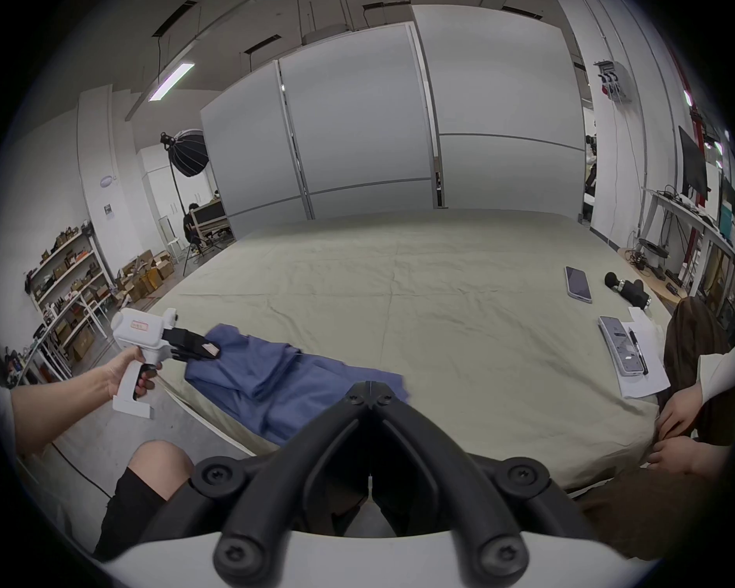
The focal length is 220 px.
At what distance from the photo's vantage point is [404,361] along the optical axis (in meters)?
0.371

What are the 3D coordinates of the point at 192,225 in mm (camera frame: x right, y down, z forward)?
(-3554, -1384, 3452)

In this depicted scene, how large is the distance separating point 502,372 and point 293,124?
1891 millimetres

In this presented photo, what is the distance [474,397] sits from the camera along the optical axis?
0.288 metres

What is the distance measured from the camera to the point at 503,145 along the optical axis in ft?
3.513

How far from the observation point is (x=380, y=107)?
3.722 ft

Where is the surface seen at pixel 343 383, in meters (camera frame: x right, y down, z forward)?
(-0.036, 0.136, 0.320)

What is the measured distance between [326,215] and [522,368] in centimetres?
168.9

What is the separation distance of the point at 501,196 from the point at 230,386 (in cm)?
173.8

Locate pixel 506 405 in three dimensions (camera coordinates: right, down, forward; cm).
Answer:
(20.8, 16.7, 26.2)

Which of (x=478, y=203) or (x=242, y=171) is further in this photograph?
(x=242, y=171)

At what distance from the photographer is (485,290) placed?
47.9cm

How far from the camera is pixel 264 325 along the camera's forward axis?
513 millimetres

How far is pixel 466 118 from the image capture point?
1.043 m

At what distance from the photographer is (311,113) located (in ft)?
4.027

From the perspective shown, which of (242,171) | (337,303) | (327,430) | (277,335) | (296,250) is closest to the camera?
(327,430)

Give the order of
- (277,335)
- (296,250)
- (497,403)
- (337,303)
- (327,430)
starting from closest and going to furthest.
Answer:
(327,430), (497,403), (277,335), (337,303), (296,250)

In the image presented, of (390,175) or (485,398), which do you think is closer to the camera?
(485,398)

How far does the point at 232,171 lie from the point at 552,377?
239.6 centimetres

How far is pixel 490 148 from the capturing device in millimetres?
1111

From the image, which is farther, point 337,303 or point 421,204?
point 421,204

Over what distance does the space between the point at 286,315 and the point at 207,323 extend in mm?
290

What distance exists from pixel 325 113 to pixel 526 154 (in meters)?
1.433
